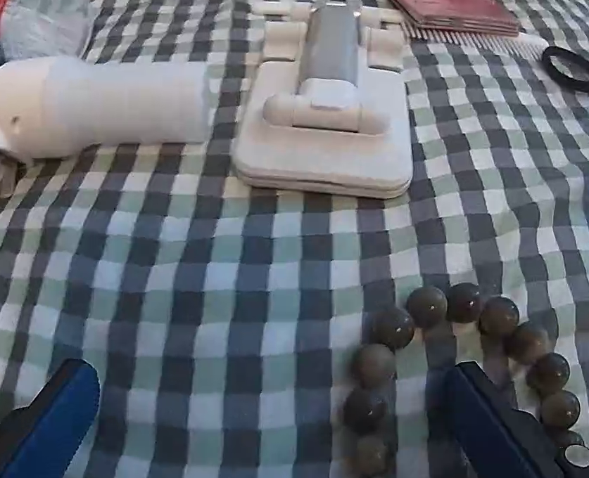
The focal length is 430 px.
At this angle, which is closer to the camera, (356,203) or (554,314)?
(554,314)

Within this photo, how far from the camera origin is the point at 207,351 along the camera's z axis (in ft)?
0.381

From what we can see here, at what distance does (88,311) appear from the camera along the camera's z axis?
0.123 meters

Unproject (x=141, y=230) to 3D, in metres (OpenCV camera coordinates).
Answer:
(-0.052, -0.003, 0.140)

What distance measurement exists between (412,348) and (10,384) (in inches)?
4.79

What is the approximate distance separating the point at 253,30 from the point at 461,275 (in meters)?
0.162

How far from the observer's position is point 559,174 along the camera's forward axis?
0.493 ft

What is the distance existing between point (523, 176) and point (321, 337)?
0.333 feet

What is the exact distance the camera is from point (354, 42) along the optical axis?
0.173 metres

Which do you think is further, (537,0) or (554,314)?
(537,0)

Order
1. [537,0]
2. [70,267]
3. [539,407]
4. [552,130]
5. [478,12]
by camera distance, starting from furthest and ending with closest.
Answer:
[537,0] → [478,12] → [552,130] → [70,267] → [539,407]

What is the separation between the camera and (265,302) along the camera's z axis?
125mm

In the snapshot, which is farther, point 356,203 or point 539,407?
point 356,203

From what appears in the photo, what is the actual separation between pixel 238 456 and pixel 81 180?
11.8cm

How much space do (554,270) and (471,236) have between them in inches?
1.28

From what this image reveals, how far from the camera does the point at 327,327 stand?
0.394ft

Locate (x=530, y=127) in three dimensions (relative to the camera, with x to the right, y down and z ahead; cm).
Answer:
(10.4, -4.9, 16.6)

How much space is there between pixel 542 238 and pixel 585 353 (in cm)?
4.3

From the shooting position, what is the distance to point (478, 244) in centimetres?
13.4

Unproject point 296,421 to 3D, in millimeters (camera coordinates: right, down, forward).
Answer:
(1, 47, 105)

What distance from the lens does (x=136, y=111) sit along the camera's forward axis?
5.89 inches

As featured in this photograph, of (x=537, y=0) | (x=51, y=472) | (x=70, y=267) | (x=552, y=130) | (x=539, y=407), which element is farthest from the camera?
(x=537, y=0)

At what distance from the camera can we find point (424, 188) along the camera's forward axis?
0.489ft
